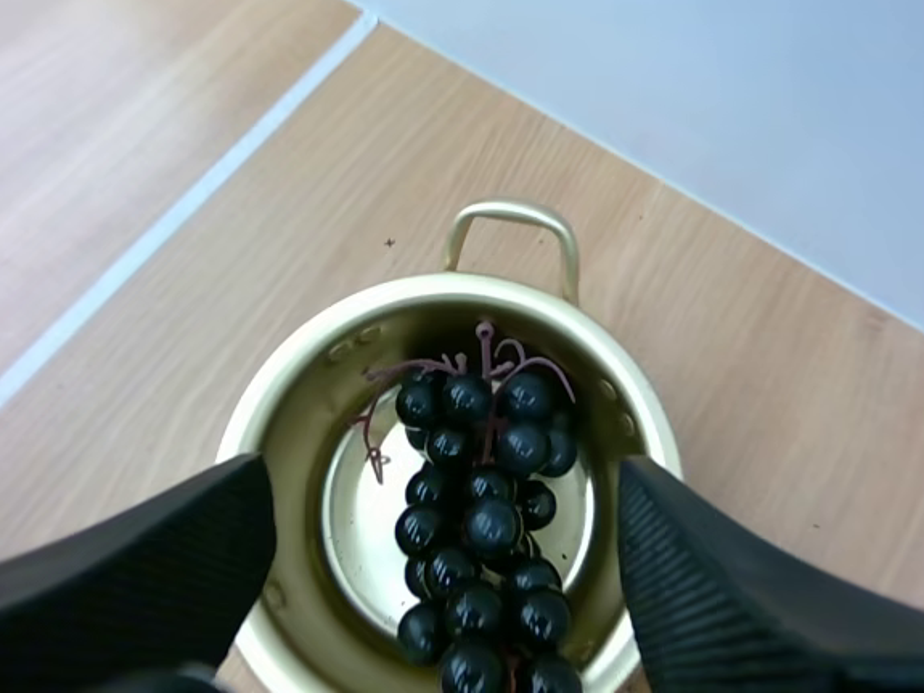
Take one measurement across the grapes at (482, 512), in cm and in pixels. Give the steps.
True size ~ 6.5 cm
Edge pixels: (397, 521), (557, 505)
Size in the image = sqrt((557 - 397)**2 + (521 - 505)**2) = 161 px
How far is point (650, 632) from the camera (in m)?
0.10
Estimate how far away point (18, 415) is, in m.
0.30
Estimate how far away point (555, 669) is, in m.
0.19
